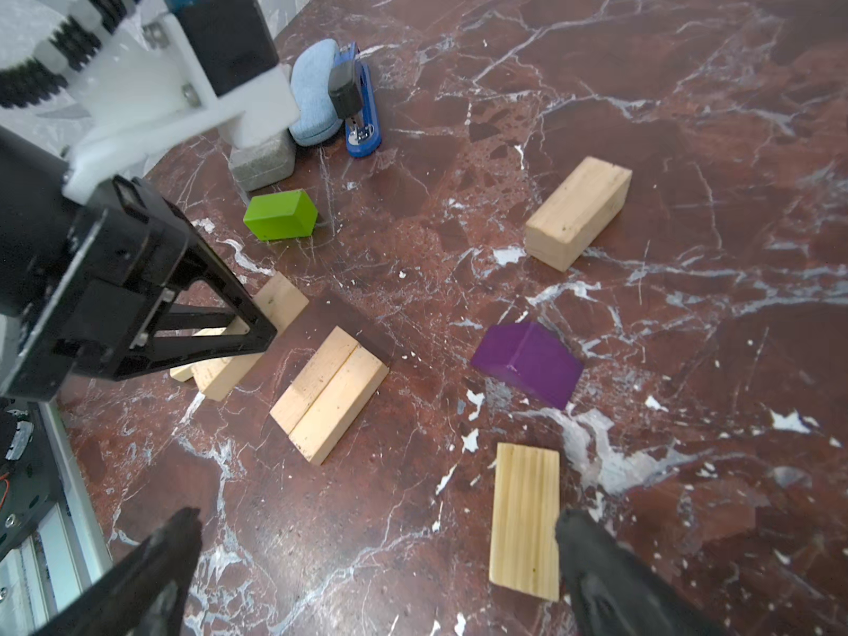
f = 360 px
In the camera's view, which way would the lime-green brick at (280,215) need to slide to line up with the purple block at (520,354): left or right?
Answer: Right
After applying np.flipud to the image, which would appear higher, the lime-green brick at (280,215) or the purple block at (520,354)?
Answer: The purple block
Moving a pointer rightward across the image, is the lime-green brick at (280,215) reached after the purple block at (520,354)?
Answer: No
